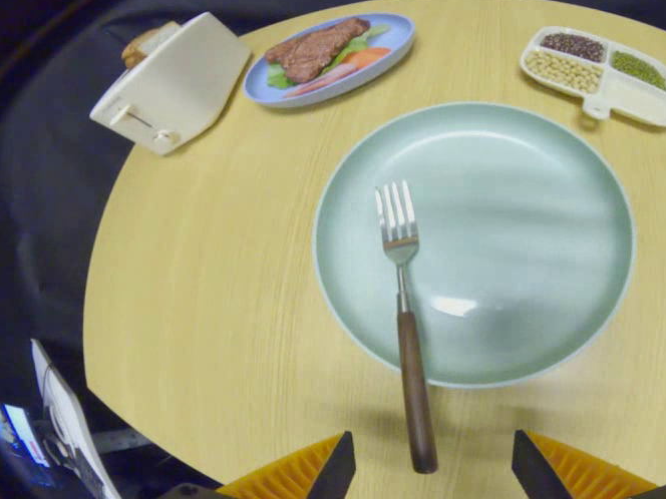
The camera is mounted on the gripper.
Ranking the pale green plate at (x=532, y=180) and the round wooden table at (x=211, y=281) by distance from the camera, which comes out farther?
round wooden table
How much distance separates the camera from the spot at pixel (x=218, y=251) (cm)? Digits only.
29.1
